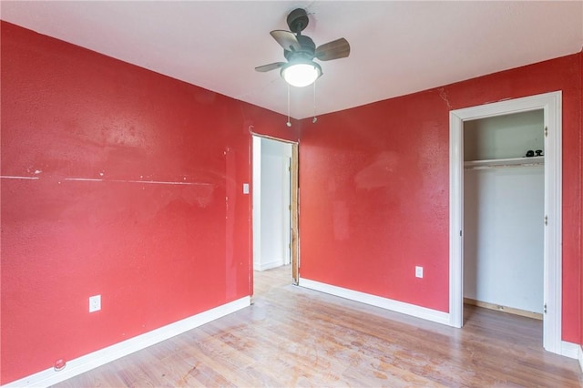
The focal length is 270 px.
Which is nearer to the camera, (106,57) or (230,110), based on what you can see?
(106,57)

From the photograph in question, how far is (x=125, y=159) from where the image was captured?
2.23 meters

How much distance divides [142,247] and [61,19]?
1672 mm

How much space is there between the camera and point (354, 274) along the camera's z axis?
11.1ft

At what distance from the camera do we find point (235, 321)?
9.22ft

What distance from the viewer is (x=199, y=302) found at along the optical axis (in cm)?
275

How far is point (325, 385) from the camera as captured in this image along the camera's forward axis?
6.04 ft

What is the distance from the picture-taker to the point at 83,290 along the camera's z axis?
2.01 m

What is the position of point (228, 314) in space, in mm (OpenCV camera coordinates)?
(-686, 1307, 2953)

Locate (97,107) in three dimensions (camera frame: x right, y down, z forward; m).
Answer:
(-1.48, -0.67, 2.08)

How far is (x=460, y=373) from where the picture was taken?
1.96m

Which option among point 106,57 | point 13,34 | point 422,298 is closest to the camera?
point 13,34

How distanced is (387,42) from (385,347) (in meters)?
2.41

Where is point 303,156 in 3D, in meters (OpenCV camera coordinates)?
(0.18, -0.55, 3.94)

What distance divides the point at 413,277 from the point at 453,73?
2.04m

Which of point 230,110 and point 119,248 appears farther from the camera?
point 230,110

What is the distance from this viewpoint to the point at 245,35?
1.88m

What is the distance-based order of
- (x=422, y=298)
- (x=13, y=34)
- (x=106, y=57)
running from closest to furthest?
(x=13, y=34) → (x=106, y=57) → (x=422, y=298)

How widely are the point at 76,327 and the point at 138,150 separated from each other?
1.40m

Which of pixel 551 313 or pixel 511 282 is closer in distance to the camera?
pixel 551 313

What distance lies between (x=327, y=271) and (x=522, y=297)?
213 cm

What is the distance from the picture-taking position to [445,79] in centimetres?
258

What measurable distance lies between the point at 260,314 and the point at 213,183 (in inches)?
59.0
